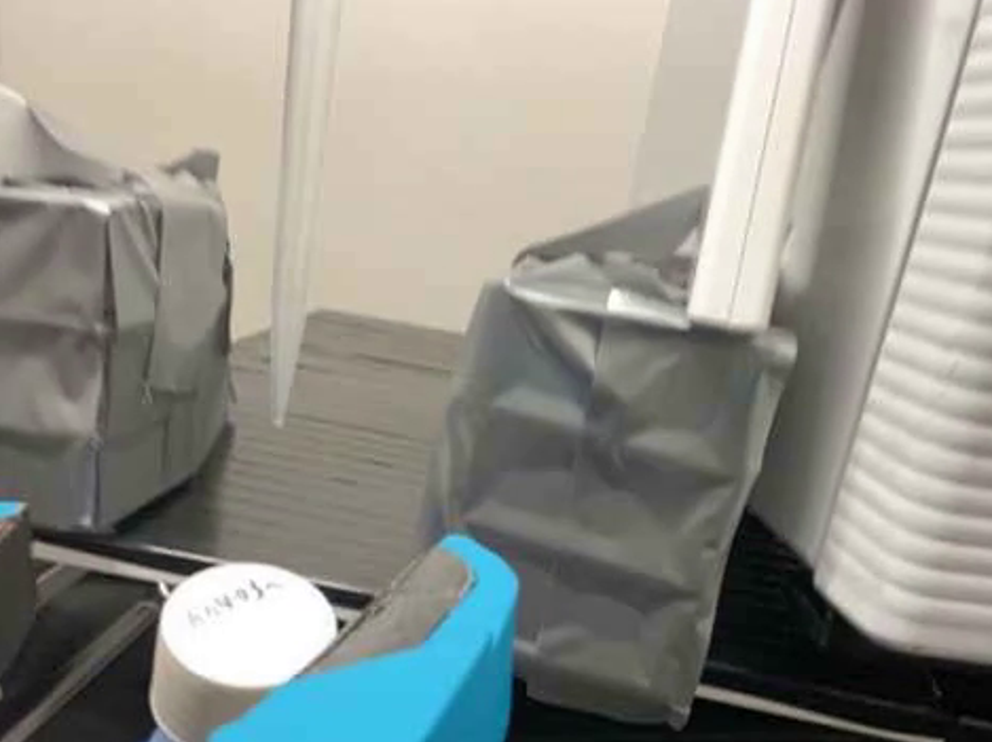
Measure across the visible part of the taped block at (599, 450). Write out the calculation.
True span ~ 16.5 cm
Opposite edges: (529, 691), (674, 194)
Span in pixels = sqrt((674 - 529)**2 + (691 - 194)**2) = 518 px
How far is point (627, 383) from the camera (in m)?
0.248
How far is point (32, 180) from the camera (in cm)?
33.7
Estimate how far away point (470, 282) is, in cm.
84.7
